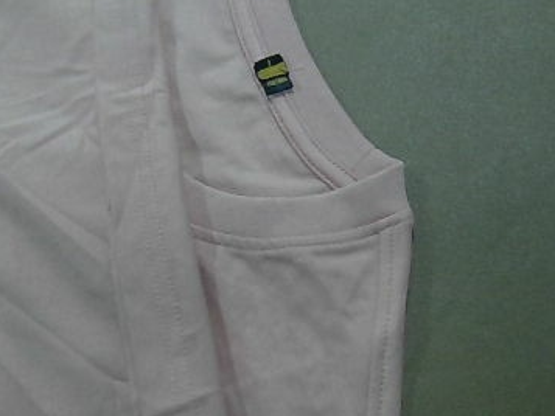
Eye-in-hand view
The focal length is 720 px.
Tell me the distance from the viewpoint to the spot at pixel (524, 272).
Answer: 24.7 centimeters
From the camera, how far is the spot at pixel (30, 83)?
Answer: 31.1 centimeters
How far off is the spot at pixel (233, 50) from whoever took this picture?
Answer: 30.1 centimeters
